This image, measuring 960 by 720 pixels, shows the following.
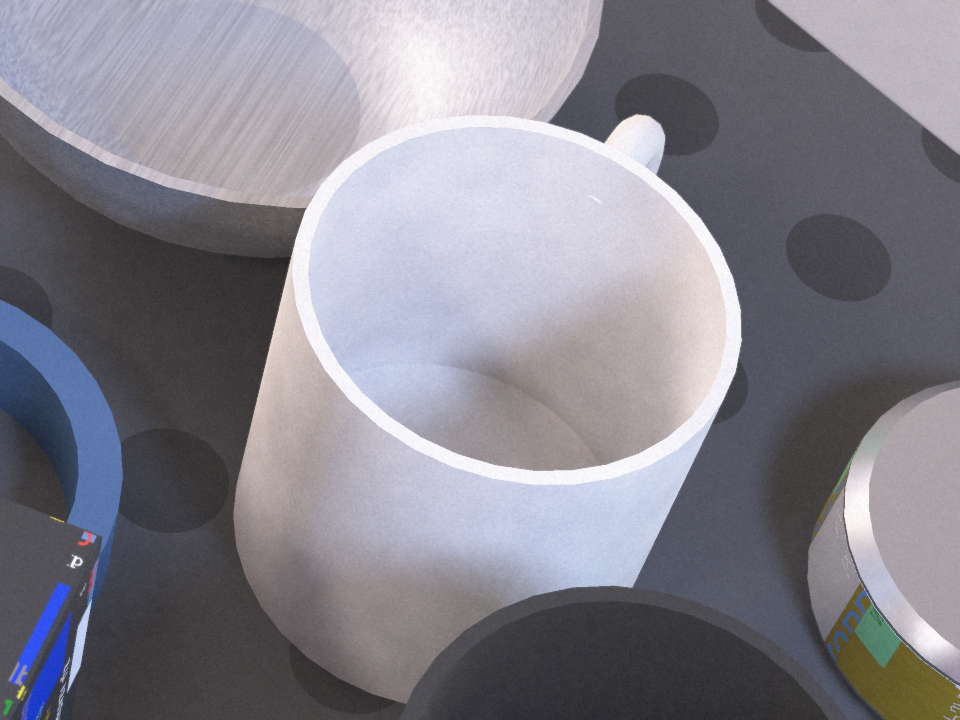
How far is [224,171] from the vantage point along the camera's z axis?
0.625 metres

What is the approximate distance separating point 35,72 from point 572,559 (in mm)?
192

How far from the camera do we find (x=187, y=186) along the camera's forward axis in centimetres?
54.9

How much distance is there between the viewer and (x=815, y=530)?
0.595 metres

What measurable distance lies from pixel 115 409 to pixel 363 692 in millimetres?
85

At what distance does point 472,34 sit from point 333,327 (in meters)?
0.103

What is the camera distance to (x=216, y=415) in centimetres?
59.0

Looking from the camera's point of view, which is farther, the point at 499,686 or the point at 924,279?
the point at 924,279

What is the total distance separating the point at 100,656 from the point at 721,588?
0.451ft

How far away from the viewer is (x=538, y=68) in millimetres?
619

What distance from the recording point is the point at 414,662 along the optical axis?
1.785 feet

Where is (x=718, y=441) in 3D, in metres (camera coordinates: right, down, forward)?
(0.054, 0.019, 0.613)

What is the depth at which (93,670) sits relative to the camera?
0.547 metres

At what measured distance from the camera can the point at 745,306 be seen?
0.638m

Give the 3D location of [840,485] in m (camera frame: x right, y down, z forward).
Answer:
(0.078, 0.027, 0.582)

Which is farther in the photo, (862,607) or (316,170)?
(316,170)

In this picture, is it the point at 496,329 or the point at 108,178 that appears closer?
the point at 108,178
